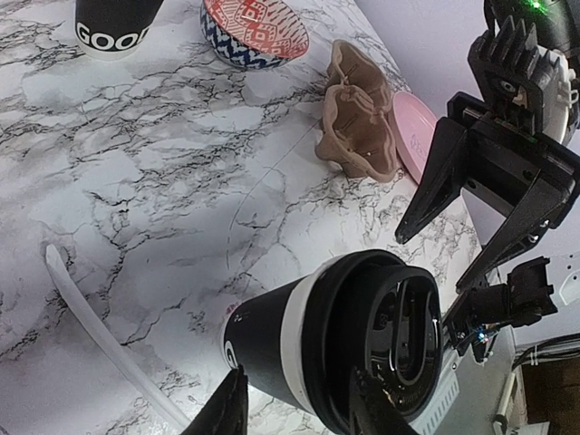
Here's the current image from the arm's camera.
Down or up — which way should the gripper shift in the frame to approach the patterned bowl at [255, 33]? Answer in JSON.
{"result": "up"}

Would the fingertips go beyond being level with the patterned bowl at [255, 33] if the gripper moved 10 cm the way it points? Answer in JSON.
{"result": false}

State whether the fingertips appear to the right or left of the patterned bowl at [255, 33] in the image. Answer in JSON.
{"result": "right"}

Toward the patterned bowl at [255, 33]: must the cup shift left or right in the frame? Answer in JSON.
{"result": "right"}

